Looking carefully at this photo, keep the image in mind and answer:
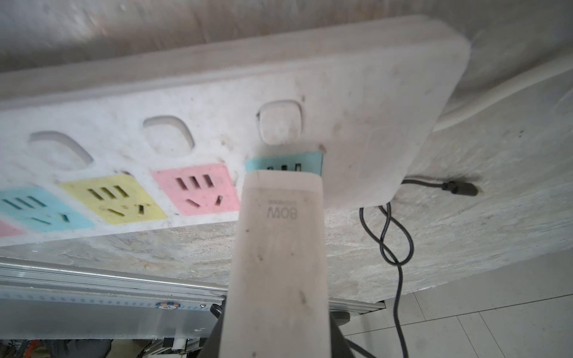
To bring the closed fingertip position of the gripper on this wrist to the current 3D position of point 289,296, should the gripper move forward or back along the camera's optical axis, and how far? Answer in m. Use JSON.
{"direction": "back", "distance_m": 0.030}

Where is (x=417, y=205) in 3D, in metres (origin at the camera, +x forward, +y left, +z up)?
(0.175, -0.122, -0.013)

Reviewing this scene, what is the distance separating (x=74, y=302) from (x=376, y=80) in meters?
0.46

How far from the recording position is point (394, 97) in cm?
8.0

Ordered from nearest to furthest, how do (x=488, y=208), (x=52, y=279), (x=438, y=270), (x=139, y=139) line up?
1. (x=139, y=139)
2. (x=488, y=208)
3. (x=52, y=279)
4. (x=438, y=270)

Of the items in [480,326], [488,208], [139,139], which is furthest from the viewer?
[480,326]

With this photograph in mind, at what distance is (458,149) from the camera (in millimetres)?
129

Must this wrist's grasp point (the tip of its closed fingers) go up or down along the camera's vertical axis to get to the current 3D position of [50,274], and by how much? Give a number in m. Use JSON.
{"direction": "down", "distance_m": 0.037}

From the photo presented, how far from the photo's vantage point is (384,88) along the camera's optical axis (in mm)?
76

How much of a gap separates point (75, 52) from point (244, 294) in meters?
0.11

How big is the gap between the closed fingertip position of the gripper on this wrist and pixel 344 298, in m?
0.37

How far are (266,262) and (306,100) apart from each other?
0.188 ft

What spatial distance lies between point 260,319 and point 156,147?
0.07m

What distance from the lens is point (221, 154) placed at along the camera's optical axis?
9.1 centimetres

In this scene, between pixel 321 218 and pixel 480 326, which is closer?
pixel 321 218

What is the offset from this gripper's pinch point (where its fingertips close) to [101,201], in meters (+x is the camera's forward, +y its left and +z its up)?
(0.013, 0.095, 0.045)

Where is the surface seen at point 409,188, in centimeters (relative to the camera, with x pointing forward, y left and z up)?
(15.5, -10.2, 0.1)

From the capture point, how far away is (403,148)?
10.2cm

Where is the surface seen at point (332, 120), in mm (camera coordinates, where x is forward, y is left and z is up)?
(83, -23, 27)

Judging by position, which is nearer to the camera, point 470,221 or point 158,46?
point 158,46

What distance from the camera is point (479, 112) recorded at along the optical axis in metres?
0.11

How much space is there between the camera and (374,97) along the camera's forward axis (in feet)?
0.26

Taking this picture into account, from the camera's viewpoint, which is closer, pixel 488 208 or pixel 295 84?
pixel 295 84

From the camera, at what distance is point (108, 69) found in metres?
0.07

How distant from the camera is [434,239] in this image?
228 mm

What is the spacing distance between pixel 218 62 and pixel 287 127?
3.3 cm

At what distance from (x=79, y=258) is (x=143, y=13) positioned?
243mm
